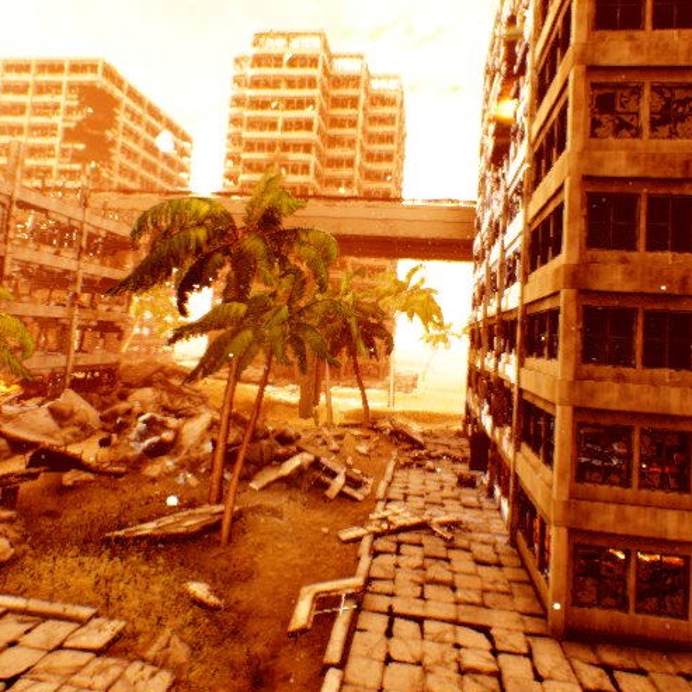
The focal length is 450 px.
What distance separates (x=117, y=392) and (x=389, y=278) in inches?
1082

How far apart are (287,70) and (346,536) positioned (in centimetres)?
6221

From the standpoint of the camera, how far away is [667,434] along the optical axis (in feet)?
64.8

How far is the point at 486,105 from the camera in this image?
101 feet

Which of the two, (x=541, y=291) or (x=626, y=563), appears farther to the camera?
(x=541, y=291)

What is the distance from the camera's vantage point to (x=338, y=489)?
19.7 meters

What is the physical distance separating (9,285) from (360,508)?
21686 mm

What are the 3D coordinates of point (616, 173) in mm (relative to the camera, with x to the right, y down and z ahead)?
(7088, -4520, 10913)

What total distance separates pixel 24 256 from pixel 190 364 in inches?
2095

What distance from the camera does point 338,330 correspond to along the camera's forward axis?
37454 millimetres

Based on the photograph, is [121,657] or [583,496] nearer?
[121,657]

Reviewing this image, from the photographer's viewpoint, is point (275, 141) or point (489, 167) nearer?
point (489, 167)

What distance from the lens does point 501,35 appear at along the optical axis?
2536cm

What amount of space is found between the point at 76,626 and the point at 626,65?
18.4 meters

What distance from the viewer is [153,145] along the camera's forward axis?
7416 cm

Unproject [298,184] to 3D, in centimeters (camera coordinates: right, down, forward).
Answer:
(-626, -2191, 5935)

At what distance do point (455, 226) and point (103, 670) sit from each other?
121ft

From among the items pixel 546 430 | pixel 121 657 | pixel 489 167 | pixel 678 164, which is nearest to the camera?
pixel 121 657

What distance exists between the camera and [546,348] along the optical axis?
13068 millimetres

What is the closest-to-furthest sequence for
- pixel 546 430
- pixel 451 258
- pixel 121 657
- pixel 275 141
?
pixel 121 657, pixel 546 430, pixel 451 258, pixel 275 141

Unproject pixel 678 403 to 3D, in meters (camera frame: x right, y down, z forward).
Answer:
(8.30, 1.41, 10.78)

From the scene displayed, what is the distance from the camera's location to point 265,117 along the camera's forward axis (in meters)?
59.8

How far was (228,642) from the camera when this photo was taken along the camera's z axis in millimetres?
10608
